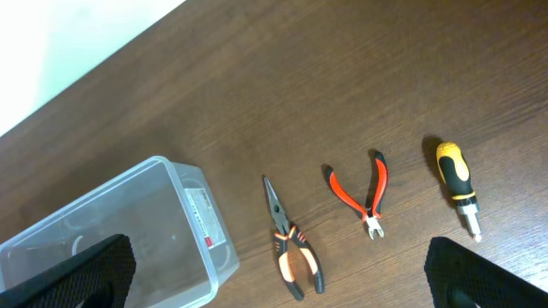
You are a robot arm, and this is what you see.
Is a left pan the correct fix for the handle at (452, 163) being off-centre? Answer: No
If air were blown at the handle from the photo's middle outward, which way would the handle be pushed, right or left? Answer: Right
